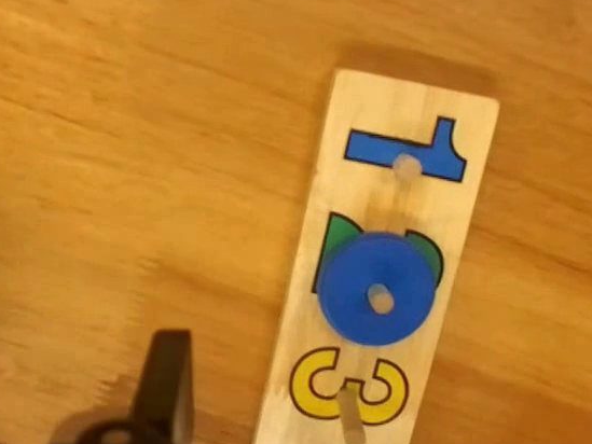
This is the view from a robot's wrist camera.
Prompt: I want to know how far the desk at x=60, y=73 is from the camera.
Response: It's roughly 10.2 in from the lens.

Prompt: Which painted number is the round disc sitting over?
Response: the green 2

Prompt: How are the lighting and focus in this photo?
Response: The lighting is warm and the image is slightly soft, with the dark part at the lower left blurred.

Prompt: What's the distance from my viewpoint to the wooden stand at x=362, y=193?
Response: 10.5 in, roughly.

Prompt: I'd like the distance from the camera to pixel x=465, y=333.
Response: Roughly 11.1 in.

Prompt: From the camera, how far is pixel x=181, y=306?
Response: It's 10.9 in away.

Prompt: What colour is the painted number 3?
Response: yellow

